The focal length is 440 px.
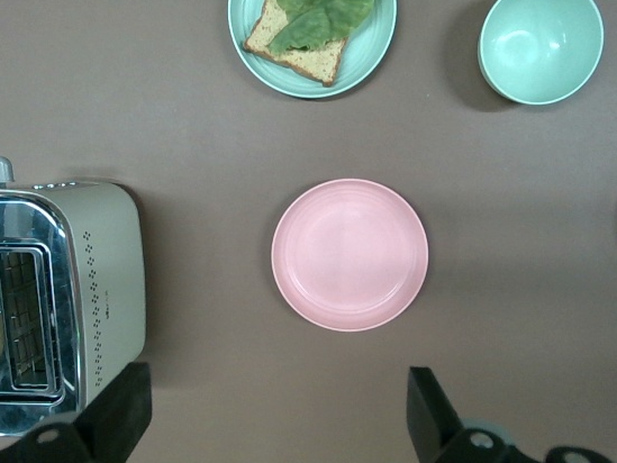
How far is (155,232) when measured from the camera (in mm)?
581

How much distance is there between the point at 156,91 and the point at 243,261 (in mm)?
245

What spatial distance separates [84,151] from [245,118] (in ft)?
0.712

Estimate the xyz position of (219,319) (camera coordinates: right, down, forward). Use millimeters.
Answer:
(-122, 121, 599)

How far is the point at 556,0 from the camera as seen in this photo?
0.482 m

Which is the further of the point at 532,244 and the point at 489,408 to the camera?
the point at 489,408

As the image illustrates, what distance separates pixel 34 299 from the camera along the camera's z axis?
0.446 m

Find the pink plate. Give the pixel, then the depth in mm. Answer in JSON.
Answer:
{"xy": [348, 254], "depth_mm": 575}

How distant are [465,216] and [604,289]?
0.689 ft

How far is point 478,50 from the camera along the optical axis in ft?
1.608

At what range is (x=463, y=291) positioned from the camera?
22.85 inches

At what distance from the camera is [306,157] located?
0.559m

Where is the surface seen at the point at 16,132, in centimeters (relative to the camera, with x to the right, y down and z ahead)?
(-38.4, -13.1, 56.5)

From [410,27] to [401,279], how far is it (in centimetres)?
31.6

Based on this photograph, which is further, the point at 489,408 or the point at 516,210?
the point at 489,408

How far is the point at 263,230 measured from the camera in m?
0.577

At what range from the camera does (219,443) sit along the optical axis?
629 millimetres

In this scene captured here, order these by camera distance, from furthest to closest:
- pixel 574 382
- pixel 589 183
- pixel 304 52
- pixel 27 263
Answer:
pixel 574 382
pixel 589 183
pixel 304 52
pixel 27 263
